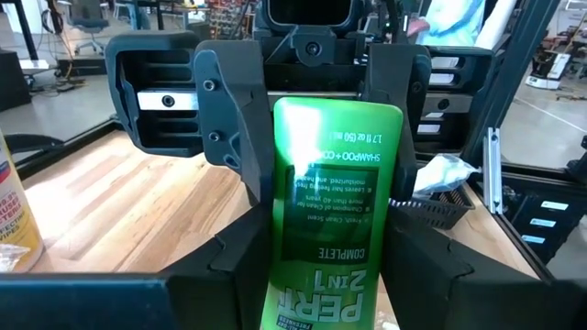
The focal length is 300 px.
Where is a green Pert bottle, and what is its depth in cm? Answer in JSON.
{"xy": [337, 134], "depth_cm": 8.6}
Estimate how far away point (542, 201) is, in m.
0.57
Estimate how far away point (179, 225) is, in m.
0.39
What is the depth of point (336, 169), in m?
0.09
